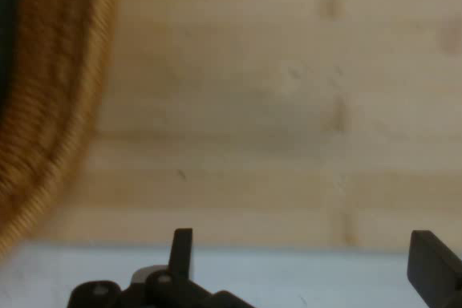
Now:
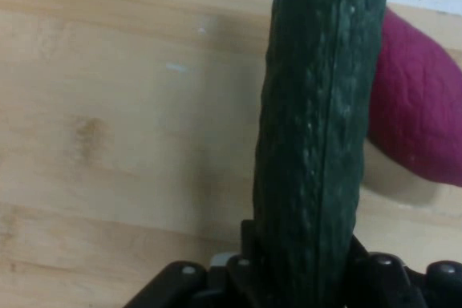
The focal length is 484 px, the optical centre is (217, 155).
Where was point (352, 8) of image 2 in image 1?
out of view
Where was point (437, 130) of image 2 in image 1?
out of view
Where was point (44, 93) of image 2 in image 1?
out of view
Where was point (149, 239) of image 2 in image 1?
out of view
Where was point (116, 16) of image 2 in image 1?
out of view
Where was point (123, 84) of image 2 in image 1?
out of view
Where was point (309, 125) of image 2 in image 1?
out of view
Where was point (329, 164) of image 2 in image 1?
out of view
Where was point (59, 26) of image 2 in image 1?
out of view
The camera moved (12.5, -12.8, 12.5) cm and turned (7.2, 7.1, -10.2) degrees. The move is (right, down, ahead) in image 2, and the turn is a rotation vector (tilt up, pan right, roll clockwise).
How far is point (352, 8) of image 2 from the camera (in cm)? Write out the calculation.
Same point in image 1: out of view, so can't triangulate
Depth ≈ 13.2 cm
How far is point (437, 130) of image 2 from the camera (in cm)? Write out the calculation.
Same point in image 1: out of view, so can't triangulate
Depth ≈ 19.3 cm
